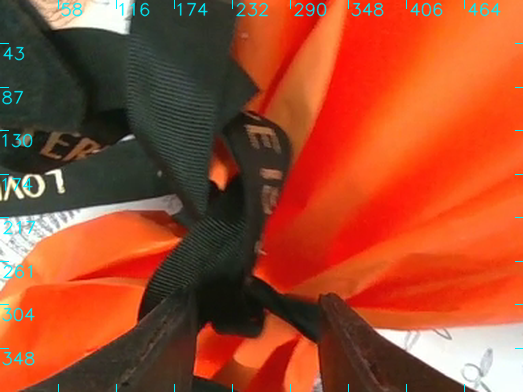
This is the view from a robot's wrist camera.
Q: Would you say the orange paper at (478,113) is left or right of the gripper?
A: I'd say right.
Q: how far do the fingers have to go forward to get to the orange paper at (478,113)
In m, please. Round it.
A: About 0.07m, forward only.
